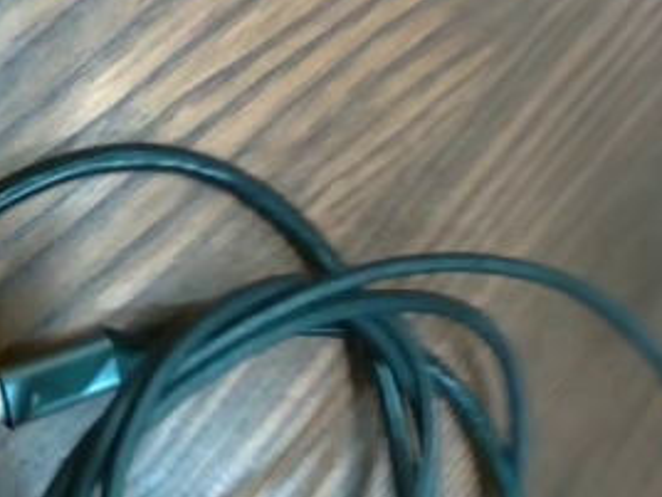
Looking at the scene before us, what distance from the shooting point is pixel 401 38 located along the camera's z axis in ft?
0.562

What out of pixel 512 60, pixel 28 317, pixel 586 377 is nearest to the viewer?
pixel 28 317

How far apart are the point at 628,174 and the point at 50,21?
0.466 ft

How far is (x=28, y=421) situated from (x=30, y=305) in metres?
0.020

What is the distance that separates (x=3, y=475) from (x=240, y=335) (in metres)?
0.050

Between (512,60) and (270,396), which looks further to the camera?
(512,60)

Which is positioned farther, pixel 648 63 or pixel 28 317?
pixel 648 63

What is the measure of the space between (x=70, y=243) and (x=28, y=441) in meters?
0.036

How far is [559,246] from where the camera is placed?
200 mm

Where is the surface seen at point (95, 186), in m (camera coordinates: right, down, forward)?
(-0.042, -0.011, 0.138)

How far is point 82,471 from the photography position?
133 millimetres

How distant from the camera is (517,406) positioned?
19.5 centimetres

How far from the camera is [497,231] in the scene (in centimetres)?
18.9

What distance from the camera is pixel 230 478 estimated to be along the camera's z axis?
0.514ft

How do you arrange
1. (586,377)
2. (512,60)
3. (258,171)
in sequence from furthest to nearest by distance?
(586,377)
(512,60)
(258,171)

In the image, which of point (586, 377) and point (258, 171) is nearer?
point (258, 171)

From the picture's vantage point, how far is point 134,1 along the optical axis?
0.458ft

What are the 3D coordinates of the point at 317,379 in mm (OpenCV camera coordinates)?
(-3, 27, 166)

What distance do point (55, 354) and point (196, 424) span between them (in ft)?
0.113

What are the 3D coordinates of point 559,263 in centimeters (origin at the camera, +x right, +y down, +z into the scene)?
(5.2, 0.4, 20.1)

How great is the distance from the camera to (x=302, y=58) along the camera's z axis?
6.26 inches

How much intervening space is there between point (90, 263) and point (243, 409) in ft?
0.141

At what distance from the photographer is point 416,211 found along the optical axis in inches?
6.96
